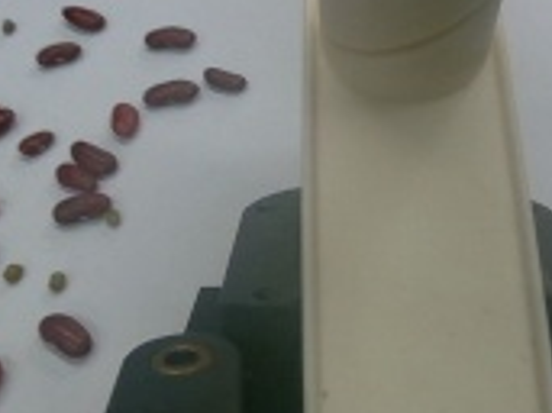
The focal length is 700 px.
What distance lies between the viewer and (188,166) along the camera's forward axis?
224 millimetres

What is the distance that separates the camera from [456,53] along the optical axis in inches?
3.44

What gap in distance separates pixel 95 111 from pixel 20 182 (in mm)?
35

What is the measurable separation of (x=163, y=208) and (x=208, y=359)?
0.143 metres

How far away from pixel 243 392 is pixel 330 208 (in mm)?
24

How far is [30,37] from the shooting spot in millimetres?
267

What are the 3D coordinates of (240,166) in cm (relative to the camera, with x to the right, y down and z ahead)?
(-1.0, -1.2, 22.3)

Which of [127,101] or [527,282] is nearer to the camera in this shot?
[527,282]

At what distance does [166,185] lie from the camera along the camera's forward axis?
0.220 meters

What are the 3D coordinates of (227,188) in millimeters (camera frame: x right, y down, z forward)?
(-14, -5, 217)

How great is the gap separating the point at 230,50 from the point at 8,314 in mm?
119

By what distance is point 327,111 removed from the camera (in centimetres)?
9.1

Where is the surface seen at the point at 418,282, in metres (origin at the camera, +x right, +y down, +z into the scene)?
(0.016, 0.009, 0.078)

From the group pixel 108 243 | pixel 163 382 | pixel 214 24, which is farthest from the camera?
pixel 214 24

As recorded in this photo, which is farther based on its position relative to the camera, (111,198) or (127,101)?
(127,101)

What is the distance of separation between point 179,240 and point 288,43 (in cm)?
9.0

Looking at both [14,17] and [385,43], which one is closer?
[385,43]

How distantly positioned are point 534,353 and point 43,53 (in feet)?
0.733

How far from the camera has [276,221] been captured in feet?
0.336

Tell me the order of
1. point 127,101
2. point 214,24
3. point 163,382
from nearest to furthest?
point 163,382
point 127,101
point 214,24

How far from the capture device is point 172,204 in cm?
21.5

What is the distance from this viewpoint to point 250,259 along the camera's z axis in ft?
0.298

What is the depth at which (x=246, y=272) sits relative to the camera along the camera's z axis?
8.8cm
